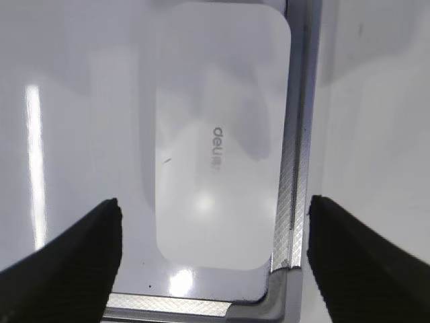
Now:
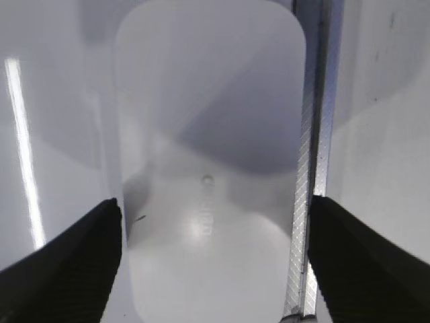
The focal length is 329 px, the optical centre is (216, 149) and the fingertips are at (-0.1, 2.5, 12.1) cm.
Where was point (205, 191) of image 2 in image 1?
[215, 139]
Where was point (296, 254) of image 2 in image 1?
[286, 212]
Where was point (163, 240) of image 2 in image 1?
[183, 182]
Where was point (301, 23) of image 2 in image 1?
[289, 25]
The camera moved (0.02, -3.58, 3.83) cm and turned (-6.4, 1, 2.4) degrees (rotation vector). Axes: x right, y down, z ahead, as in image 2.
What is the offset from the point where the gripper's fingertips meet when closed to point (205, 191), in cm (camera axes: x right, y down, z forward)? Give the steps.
Match in image 1: (215, 139)
Lens distortion: small
With the camera's turn undone = (215, 139) rotated by (6.4, -1, -2.4) degrees = (208, 102)
Shift in y = 102 - 191 = -89 px
Pixels from centre = 102 - 149 = -47 px
Depth = (focal length * move down - pixels from centre * move ahead) / shift = (329 * (-3.58) - (-47) * 3.83) / (-89) = (-1177.82 - (-180.01)) / (-89) = -997.81 / (-89) = 11.2 cm
Right of the camera = (x - centre x) * depth / focal length = (205 - 216) * 11.2 / 329 = -0.4 cm
Down from the camera = (y - centre y) * depth / focal length = (191 - 149) * 11.2 / 329 = 1.4 cm
From the fingertips = (right, down, depth) - fingertips = (-0.4, 1.4, 11.2) - (-0.1, 2.5, 12.1) = (-0.3, -1.1, -0.9) cm
Between the fingers? maybe
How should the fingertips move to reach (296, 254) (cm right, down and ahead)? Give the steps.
Match in image 1: (286, 212)
Lens distortion: small
With the camera's turn undone = (286, 212) rotated by (6.4, -1, -2.4) degrees = (281, 172)
Shift in y = 172 - 254 = -82 px
Pixels from centre = 172 - 149 = 23 px
Depth = (focal length * move down - pixels from centre * move ahead) / shift = (329 * (-3.58) - 23 * 3.83) / (-82) = (-1177.82 - 88.09) / (-82) = -1265.91 / (-82) = 15.4 cm
Right of the camera = (x - centre x) * depth / focal length = (296 - 216) * 15.4 / 329 = 3.7 cm
Down from the camera = (y - centre y) * depth / focal length = (254 - 149) * 15.4 / 329 = 4.9 cm
From the fingertips = (right, down, depth) - fingertips = (3.7, 4.9, 15.4) - (-0.1, 2.5, 12.1) = (3.8, 2.4, 3.3) cm
Between the fingers? no
